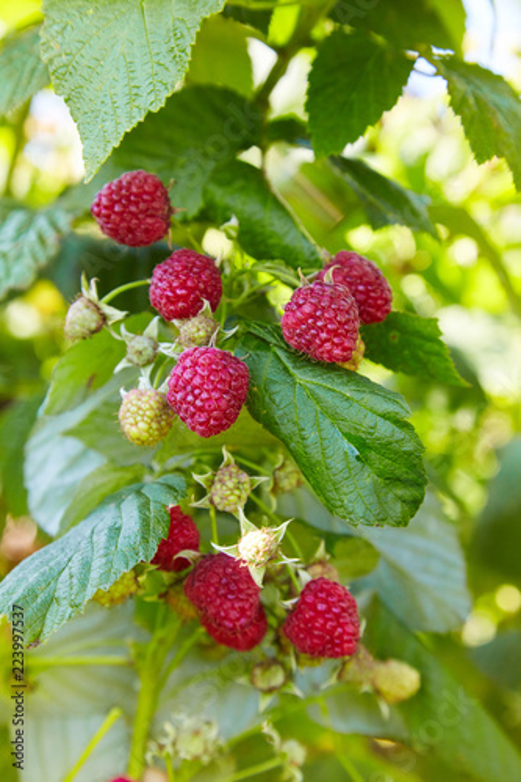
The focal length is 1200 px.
How far from the camera would you say the green leaf seen at (337, 430) is? [centimeters] Just the number. 28.0
What gripper opening do I need for the raspberry seen at (208, 390)? [centimeters] Just the number. 2.0
What is the true 3D distance from the unripe green raspberry seen at (146, 416) to the green leaf seen at (337, 430)? [centimeters] Just the number. 4.5
What gripper opening do I need for the unripe green raspberry seen at (146, 416)? [centimeters] Just the number. 1.3
Determine the physical width of the green leaf seen at (337, 430). [centimeters] Just the number. 2.7
